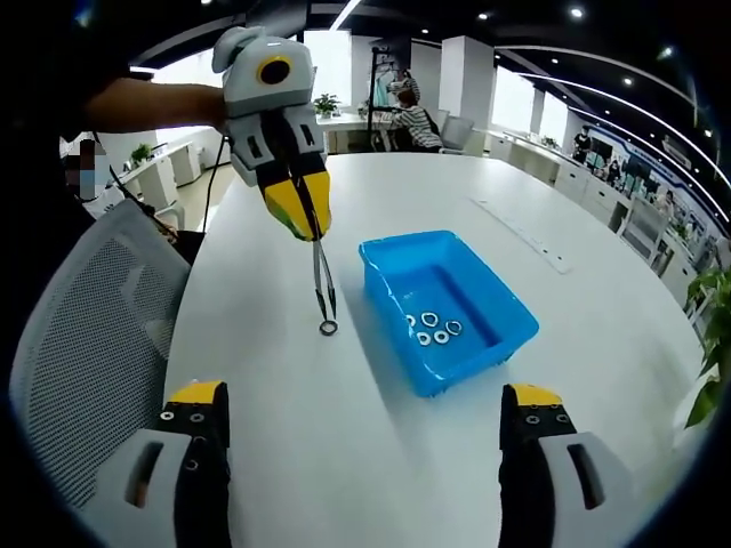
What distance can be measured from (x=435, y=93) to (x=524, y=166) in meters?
2.31

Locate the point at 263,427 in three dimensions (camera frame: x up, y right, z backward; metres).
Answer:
(-0.120, -0.084, -0.154)

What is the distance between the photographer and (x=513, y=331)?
0.20 metres

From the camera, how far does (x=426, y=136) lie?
1.95m

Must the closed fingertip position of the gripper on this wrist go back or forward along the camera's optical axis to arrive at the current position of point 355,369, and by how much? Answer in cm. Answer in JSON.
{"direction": "forward", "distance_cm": 7.7}

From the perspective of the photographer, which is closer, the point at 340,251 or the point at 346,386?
the point at 346,386

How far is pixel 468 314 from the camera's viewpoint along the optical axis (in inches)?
9.78

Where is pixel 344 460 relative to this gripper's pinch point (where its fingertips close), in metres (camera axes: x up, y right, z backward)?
(-0.073, -0.021, -0.015)

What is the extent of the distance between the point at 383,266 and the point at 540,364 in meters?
0.21

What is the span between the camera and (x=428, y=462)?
139 mm

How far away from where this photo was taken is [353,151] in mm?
2610

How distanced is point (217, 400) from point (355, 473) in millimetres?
117

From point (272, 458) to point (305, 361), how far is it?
0.10 meters

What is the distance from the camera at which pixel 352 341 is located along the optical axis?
0.23 metres

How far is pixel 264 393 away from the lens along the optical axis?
17.8 centimetres

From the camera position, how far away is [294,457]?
139 millimetres

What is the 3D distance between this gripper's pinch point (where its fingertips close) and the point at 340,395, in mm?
73

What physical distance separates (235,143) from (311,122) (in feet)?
0.22

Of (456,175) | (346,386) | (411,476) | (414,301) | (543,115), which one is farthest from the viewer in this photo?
(543,115)

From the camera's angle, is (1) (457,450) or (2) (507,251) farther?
(2) (507,251)

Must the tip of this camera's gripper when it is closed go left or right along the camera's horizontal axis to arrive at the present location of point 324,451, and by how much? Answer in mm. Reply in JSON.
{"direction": "left", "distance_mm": 36}

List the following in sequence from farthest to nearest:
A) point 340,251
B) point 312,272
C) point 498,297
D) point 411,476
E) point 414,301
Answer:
point 340,251 > point 312,272 > point 414,301 > point 498,297 > point 411,476

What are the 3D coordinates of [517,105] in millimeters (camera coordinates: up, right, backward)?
(3773, 3279, -3460)

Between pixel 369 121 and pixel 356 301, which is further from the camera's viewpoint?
pixel 369 121

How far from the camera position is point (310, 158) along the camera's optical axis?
16.5cm

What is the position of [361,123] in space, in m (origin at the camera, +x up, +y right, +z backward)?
(1.410, -0.056, -1.876)

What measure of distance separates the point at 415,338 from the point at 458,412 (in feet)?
0.26
